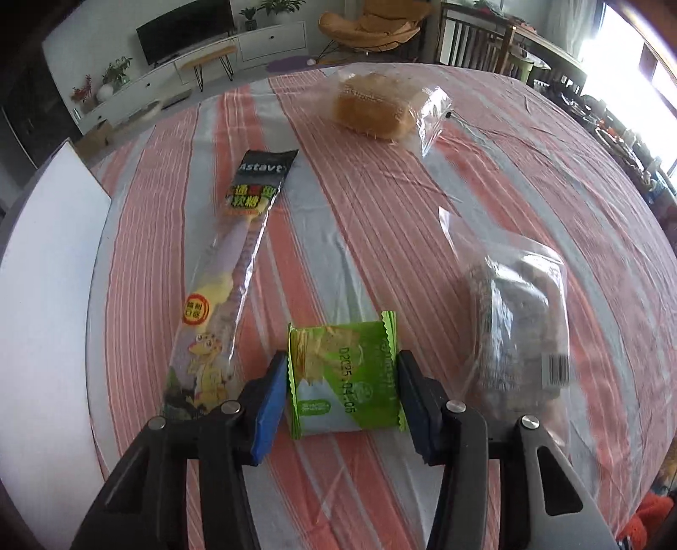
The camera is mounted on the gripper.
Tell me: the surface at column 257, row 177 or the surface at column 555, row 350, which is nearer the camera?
surface at column 555, row 350
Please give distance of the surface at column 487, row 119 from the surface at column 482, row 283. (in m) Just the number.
0.262
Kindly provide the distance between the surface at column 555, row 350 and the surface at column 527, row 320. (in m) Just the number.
0.026
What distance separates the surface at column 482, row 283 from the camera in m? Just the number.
0.128
